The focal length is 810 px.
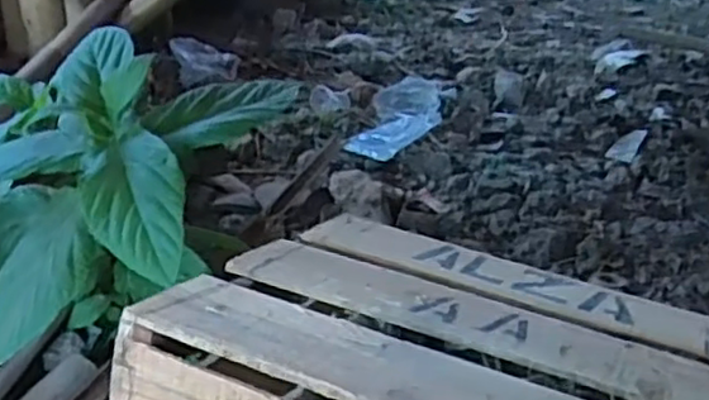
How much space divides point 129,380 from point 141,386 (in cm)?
1.0

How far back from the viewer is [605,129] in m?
1.90

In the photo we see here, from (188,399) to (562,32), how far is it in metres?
2.28

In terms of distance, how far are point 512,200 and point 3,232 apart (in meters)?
0.89

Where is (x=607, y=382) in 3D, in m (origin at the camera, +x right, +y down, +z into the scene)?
(0.175, 0.127, 0.562)

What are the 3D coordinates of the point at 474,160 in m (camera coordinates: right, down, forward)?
(0.251, -0.084, 1.705)

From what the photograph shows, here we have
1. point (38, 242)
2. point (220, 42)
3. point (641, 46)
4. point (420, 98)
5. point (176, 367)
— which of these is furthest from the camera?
point (641, 46)

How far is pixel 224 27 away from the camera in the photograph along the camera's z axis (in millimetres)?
2240

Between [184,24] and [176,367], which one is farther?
[184,24]

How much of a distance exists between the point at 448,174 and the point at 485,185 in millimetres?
89

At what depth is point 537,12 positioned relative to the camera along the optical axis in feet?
9.09

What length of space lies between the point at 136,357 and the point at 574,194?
3.901ft

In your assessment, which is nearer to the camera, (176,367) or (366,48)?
(176,367)

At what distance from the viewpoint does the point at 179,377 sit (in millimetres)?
556

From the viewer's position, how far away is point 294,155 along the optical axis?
1695 millimetres

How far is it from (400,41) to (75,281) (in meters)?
1.62

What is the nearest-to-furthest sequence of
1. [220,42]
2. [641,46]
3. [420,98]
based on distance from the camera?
[420,98], [220,42], [641,46]

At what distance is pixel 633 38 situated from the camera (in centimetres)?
255.3

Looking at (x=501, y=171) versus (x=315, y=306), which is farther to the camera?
(x=501, y=171)

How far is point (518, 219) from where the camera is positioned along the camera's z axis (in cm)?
150.2

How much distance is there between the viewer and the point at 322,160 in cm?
156.6

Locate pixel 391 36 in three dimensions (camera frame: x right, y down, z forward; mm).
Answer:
(109, -479, 2379)

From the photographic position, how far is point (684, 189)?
1655 millimetres
